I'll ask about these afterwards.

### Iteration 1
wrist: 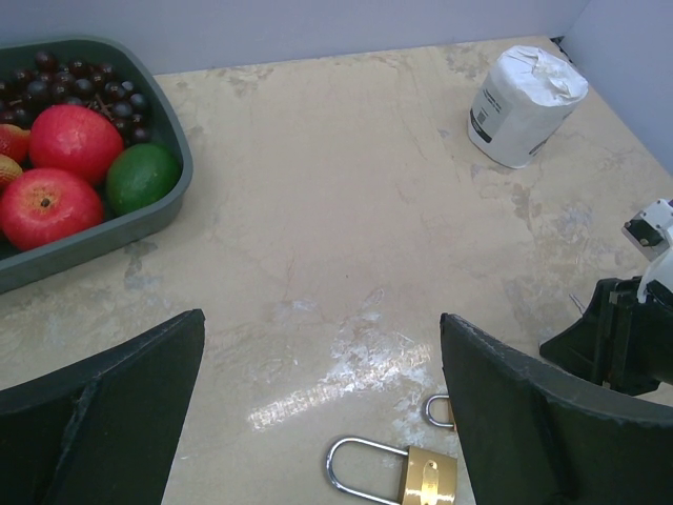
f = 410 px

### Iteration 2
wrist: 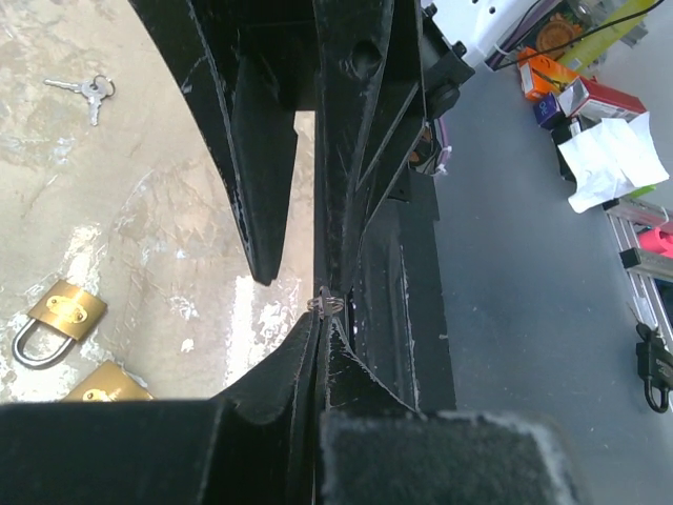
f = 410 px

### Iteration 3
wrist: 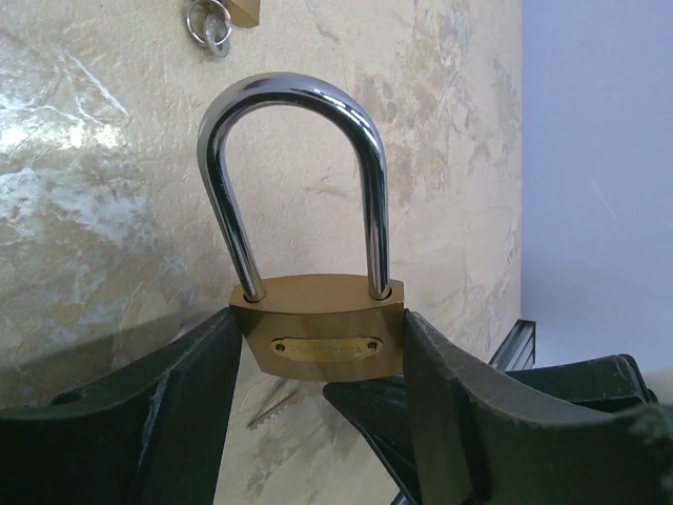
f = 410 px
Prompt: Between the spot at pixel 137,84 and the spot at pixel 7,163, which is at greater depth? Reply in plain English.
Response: The spot at pixel 137,84, I'd say.

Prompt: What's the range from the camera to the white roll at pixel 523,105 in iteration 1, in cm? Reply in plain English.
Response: Roughly 48.5 cm.

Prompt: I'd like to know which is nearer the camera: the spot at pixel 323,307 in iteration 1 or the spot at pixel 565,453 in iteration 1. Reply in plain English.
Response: Looks like the spot at pixel 565,453 in iteration 1.

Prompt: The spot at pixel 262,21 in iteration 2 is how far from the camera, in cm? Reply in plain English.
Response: The camera is 13.1 cm from the spot at pixel 262,21 in iteration 2.

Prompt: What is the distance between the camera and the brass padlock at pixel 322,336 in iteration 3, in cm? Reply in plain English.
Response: 13.2 cm, roughly.

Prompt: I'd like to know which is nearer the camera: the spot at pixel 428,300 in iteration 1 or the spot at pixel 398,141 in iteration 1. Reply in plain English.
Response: Looks like the spot at pixel 428,300 in iteration 1.

